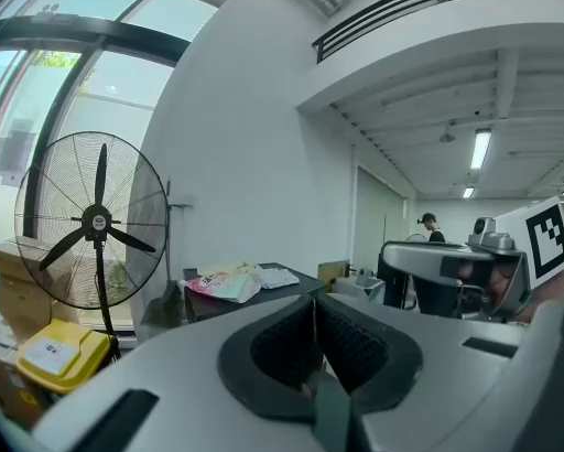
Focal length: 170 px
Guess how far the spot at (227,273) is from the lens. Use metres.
0.77

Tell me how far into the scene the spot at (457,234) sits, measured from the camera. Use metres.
3.31

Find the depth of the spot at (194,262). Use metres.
1.09

